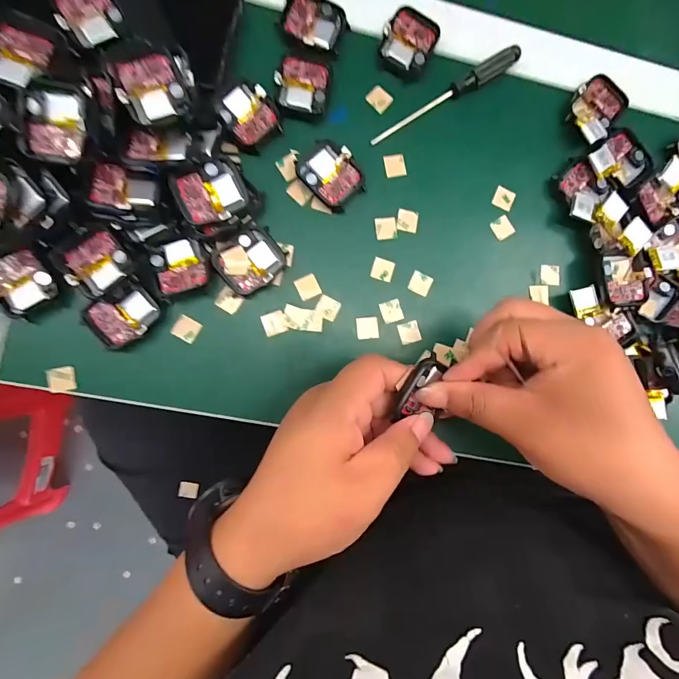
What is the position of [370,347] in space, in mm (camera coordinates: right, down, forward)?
(23, 6, 269)

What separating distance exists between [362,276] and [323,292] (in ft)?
0.103

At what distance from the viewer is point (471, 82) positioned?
0.269 meters

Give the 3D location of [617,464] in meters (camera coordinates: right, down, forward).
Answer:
(0.135, 0.060, 0.175)

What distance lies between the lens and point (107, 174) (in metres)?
0.230

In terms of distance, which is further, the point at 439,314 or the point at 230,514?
the point at 439,314

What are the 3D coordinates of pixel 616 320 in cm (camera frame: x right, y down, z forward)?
(21.4, -1.5, 27.6)

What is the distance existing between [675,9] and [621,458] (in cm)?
38.9

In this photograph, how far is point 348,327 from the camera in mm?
268

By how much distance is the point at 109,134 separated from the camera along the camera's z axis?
228 millimetres

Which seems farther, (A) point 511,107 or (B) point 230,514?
(A) point 511,107

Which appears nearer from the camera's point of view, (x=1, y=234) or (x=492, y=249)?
(x=1, y=234)

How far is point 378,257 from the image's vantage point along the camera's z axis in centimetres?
27.0

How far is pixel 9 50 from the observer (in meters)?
0.225

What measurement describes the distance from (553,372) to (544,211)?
0.518 feet

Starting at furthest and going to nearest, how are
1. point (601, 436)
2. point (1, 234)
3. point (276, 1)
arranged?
1. point (276, 1)
2. point (1, 234)
3. point (601, 436)

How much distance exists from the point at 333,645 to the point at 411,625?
1.66 inches

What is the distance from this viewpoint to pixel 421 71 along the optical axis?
0.271m

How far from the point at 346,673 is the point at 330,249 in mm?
243

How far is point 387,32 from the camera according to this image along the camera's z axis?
26.5 centimetres

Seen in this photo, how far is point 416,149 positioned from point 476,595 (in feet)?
0.976

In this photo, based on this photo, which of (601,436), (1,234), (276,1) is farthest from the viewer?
(276,1)

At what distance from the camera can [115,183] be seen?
0.754ft
